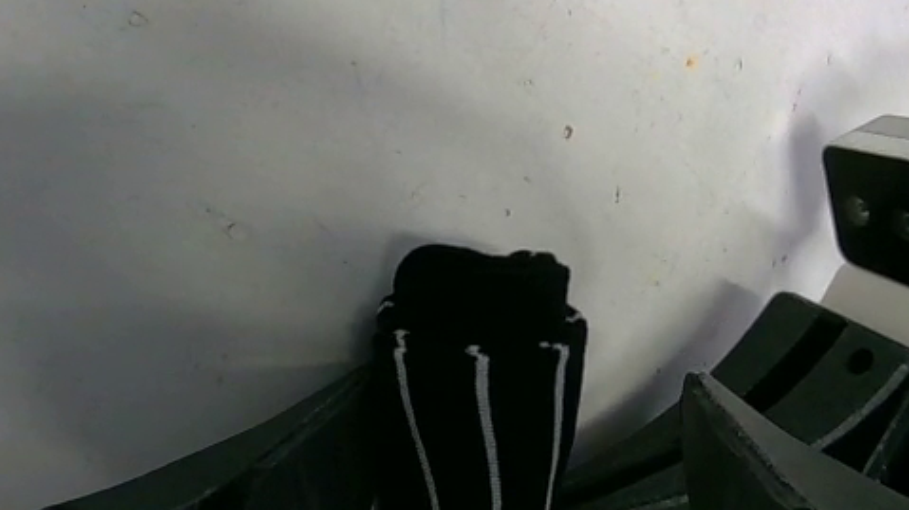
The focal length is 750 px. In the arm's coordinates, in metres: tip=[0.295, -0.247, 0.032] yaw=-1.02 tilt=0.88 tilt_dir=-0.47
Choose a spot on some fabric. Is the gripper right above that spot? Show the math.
Fabric: pixel (479, 334)
Going straight down, the gripper lands at: (529, 384)
Gap right in the picture ≈ -0.007 m
Gap up in the picture ≈ 0.013 m
Picture right, in the arm's axes = (cos(yaw), sin(yaw)) = (cos(-1.02), sin(-1.02)) = (0.523, -0.852)
Picture up, in the arm's axes = (-sin(yaw), cos(yaw)) = (0.852, 0.523)
Move = gap right × picture right + gap up × picture up = -0.007 × (0.523, -0.852) + 0.013 × (0.852, 0.523) = (0.007, 0.013) m
Target = tip + move = (0.295, -0.247) + (0.007, 0.013) = (0.302, -0.234) m
Distance to move = √(0.007² + 0.013²) = 0.015 m
Lined up (within 0.02 m)? 0.015 < 0.02, so yes
